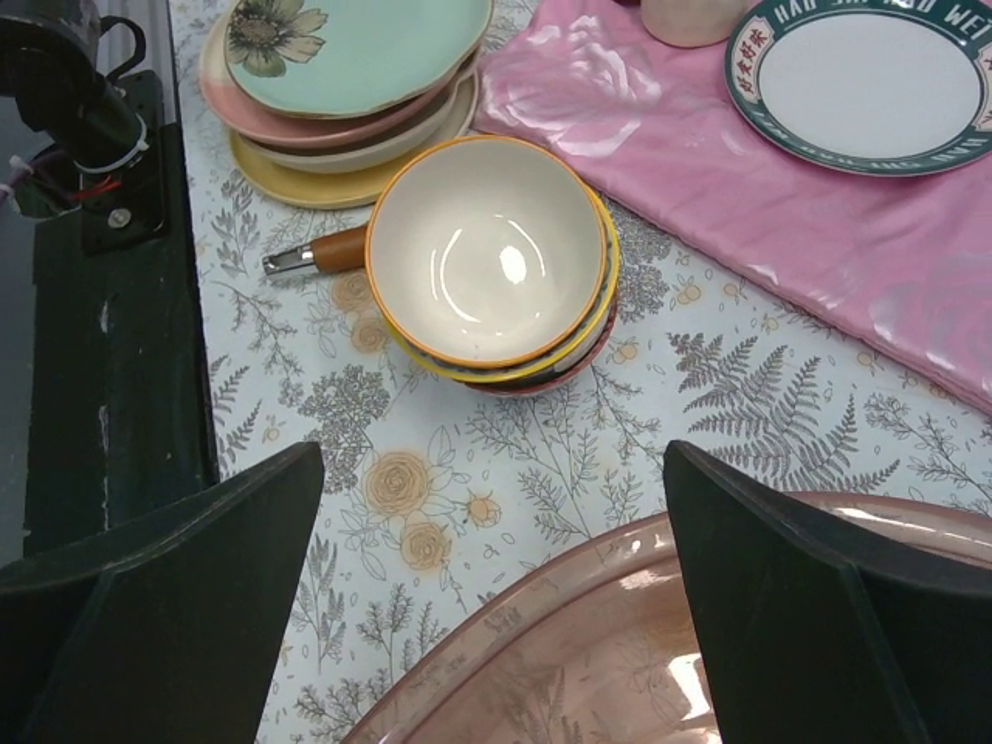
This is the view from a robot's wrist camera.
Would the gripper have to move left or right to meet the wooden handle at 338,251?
left
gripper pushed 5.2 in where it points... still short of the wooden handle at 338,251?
yes
